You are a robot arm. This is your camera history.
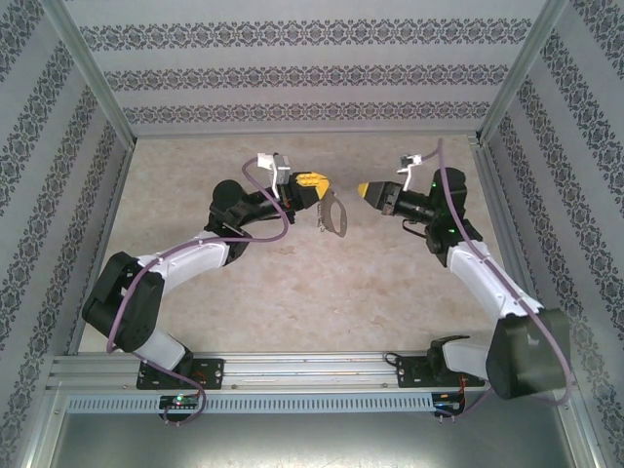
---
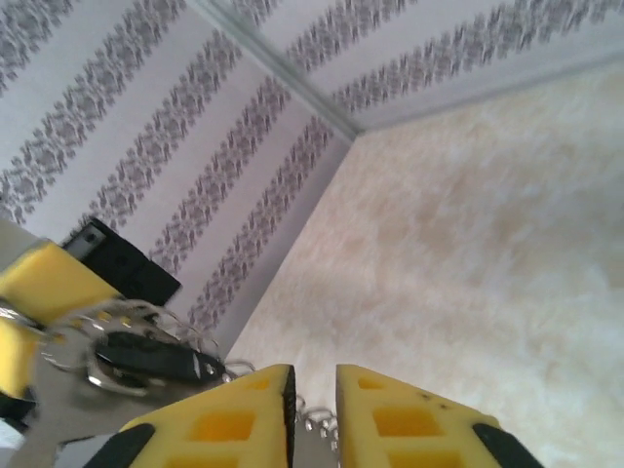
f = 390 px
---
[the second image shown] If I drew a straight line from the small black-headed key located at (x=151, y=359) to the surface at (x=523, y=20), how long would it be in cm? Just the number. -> 56.0
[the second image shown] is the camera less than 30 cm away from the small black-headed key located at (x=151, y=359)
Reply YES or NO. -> YES
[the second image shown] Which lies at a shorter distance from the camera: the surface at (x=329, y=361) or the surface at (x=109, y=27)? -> surface at (x=329, y=361)
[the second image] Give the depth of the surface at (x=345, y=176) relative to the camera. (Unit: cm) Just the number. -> 82.3
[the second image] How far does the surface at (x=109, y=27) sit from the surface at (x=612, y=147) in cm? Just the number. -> 79.5
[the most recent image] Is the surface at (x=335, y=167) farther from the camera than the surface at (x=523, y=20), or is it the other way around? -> surface at (x=335, y=167)
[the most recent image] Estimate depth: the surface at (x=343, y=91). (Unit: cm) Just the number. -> 82.1
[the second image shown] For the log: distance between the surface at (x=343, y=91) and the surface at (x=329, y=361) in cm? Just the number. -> 57.0
